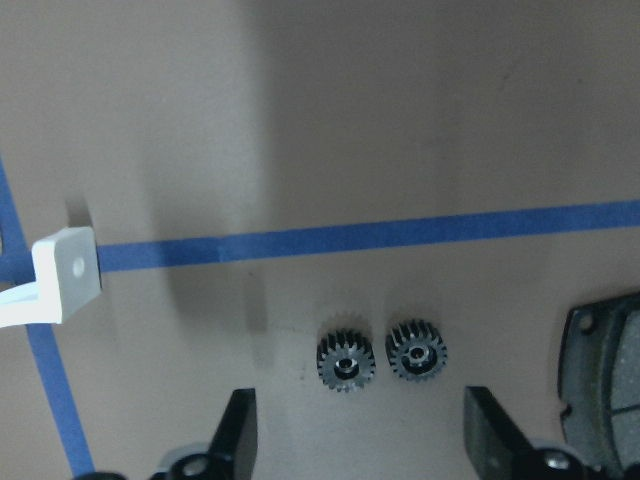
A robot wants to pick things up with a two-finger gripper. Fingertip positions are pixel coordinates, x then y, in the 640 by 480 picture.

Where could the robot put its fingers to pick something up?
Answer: [[331, 291], [356, 419]]

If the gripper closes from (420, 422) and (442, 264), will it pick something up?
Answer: Yes

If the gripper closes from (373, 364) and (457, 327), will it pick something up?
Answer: No

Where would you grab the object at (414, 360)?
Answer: [[392, 311], [432, 382]]

